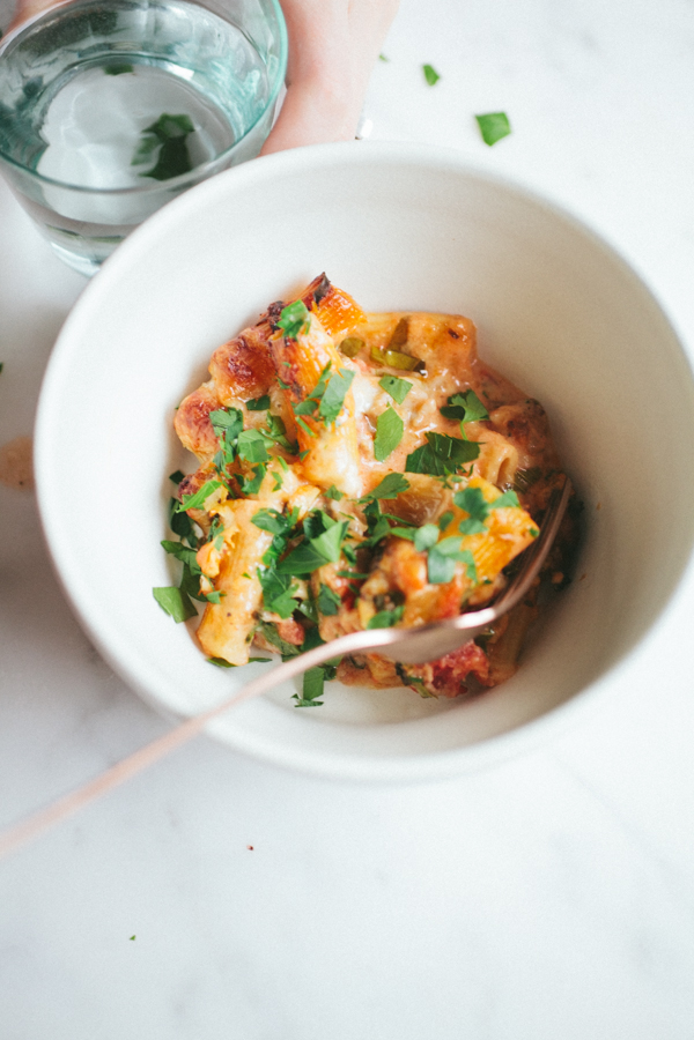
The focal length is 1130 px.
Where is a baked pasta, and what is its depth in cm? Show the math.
Location: (360, 490)
Opposite edges: (197, 390), (537, 604)
Apparent size = sqrt((537 - 197)^2 + (604 - 390)^2) = 402 px
Real size: about 10.1 cm
Depth = focal length * real size / apparent size = 1130 * 10.1 / 402 = 28.4 cm
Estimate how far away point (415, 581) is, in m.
0.256
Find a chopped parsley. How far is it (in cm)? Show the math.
Location: (441, 454)
Opposite edges: (405, 463), (479, 446)
Apparent size = sqrt((479 - 405)^2 + (463 - 446)^2) = 76 px
Real size: about 2.0 cm
Depth = focal length * real size / apparent size = 1130 * 2.0 / 76 = 29.7 cm
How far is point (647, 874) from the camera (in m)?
0.322
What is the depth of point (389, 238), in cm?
30.2
